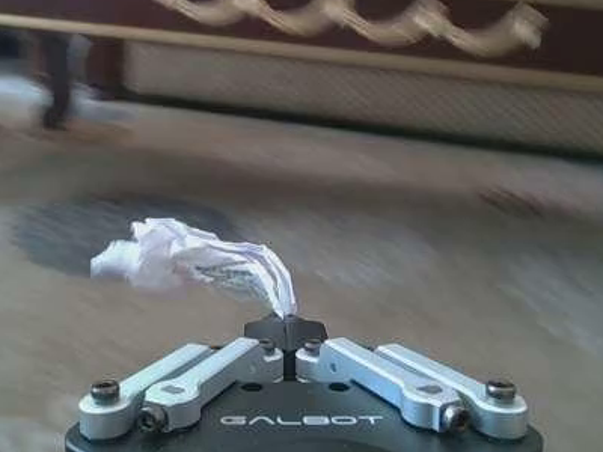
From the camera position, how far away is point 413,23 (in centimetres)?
69.8

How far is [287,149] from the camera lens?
162.1cm

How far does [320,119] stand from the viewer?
1.965 meters

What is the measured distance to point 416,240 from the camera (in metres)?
1.071

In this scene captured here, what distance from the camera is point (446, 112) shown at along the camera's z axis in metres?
1.890

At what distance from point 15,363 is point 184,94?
151.3 cm

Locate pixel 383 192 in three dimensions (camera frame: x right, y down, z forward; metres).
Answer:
(0.181, -0.077, 1.338)

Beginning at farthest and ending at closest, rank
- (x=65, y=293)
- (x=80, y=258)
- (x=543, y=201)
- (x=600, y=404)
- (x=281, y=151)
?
(x=281, y=151) → (x=543, y=201) → (x=80, y=258) → (x=65, y=293) → (x=600, y=404)

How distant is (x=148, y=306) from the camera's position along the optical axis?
0.719 metres

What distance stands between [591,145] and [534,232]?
0.853m

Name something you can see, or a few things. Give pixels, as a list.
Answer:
- small crumpled white paper wad (192,259)

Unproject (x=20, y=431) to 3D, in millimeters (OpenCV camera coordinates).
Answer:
(-240, 176, 493)

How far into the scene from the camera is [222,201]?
114.3 centimetres

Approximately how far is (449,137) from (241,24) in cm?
134.0

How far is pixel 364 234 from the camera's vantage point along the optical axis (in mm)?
1063

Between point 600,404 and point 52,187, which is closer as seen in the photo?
point 600,404

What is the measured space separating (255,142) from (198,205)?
1.935ft

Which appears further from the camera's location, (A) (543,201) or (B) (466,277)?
(A) (543,201)
